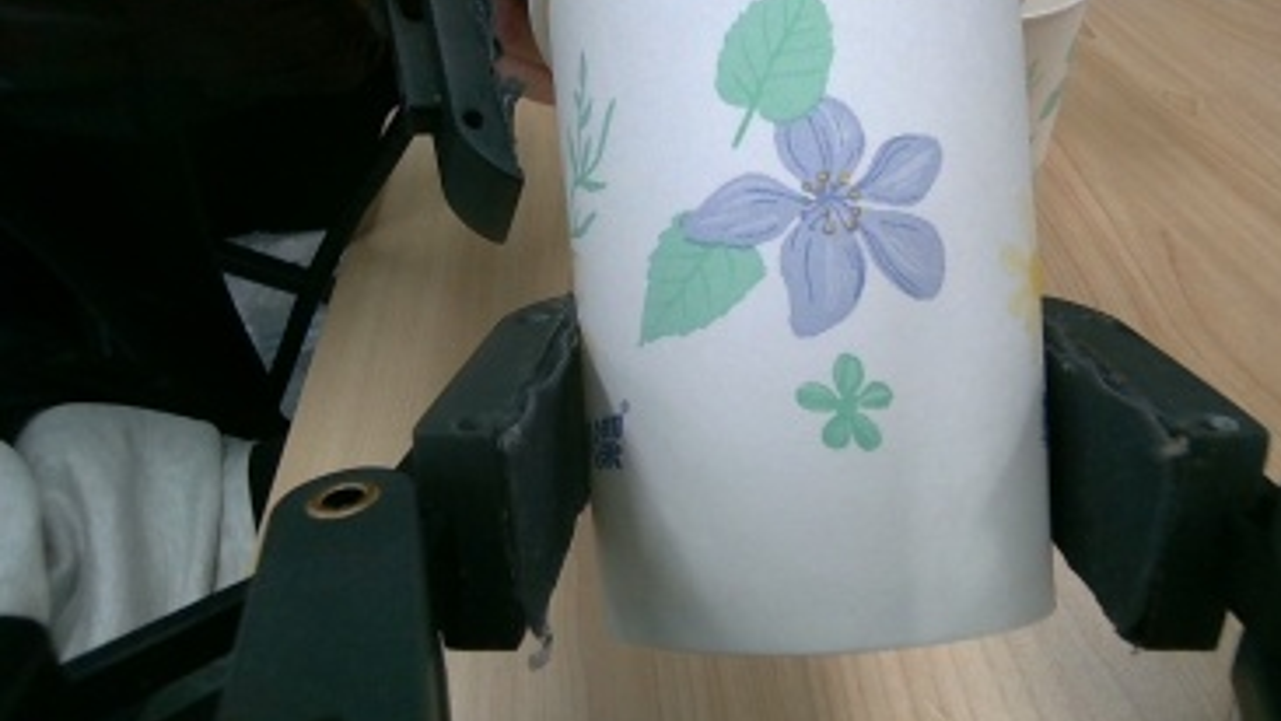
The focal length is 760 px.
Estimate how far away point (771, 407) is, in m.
0.08
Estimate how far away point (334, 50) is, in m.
0.28
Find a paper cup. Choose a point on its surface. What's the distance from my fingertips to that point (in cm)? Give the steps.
Where the fingertips would meet: pixel (800, 355), depth ≈ 11.2 cm
Paper cup: pixel (775, 26), depth ≈ 7.7 cm
Ahead = object depth - fingertip depth = 7.7 - 11.2 = -3.5 cm
Right of the fingertips ≈ -0.5 cm
Down from the fingertips ≈ -3.5 cm
Distance = √(ahead² + right² + down²) = √((-3.5)² + (-0.5)² + (-3.5)²) = 5.0 cm
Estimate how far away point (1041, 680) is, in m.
0.19
